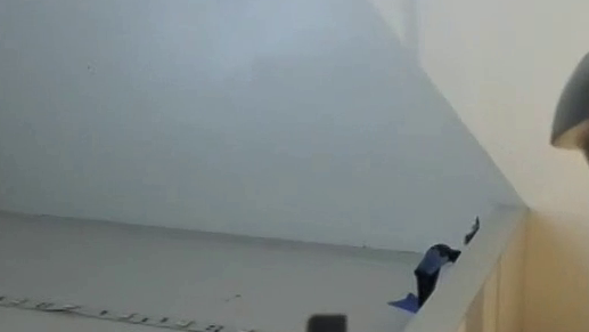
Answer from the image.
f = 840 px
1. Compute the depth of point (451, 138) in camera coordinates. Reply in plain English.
That's 49.1 cm.
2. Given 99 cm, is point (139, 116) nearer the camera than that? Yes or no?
yes
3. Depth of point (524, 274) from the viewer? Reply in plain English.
About 48.6 cm.
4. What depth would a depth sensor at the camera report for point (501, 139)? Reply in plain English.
Around 48.0 cm.
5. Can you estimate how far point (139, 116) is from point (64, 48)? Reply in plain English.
It's about 7.1 cm.
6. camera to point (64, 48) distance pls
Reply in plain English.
Point (64, 48) sits about 58.7 cm away.
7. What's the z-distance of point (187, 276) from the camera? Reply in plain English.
It's 47.5 cm away.
